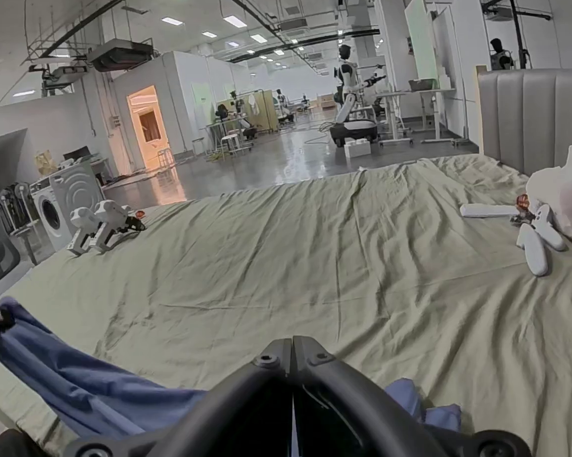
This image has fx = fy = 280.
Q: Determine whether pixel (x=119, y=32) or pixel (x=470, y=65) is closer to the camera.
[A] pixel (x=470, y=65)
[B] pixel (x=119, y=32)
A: A
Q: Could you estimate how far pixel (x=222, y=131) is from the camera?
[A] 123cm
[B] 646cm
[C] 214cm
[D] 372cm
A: B
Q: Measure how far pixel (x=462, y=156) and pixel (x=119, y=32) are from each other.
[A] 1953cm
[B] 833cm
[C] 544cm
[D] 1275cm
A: B
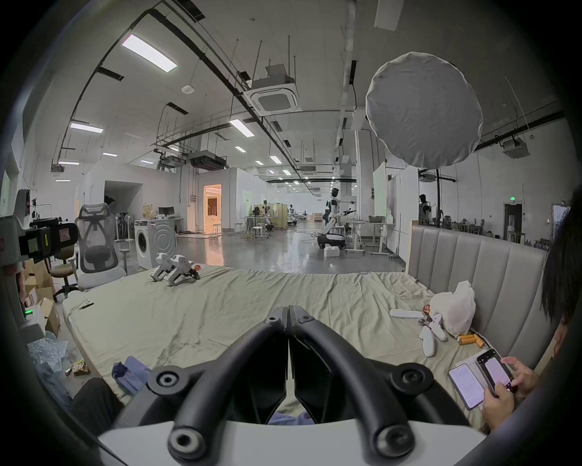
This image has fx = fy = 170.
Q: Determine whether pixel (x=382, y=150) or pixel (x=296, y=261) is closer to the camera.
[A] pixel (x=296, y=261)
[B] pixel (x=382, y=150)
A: A
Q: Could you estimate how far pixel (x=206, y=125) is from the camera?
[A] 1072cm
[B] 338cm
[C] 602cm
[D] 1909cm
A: C
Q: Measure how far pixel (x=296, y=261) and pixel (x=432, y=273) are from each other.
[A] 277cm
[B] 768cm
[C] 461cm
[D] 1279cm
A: A
